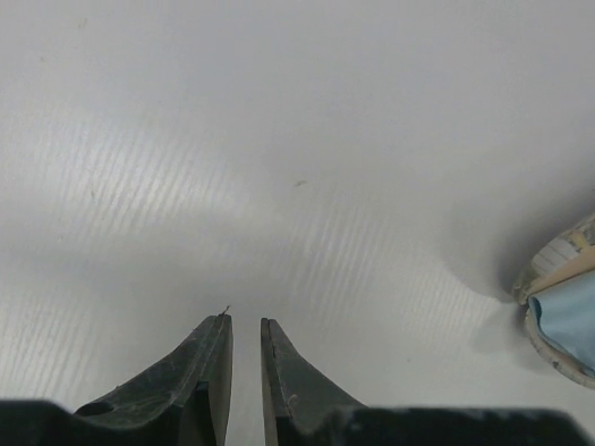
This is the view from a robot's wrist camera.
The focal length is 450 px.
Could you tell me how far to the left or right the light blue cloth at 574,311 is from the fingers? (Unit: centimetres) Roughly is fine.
right by 18 cm
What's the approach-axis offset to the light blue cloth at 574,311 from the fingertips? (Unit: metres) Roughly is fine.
0.06 m
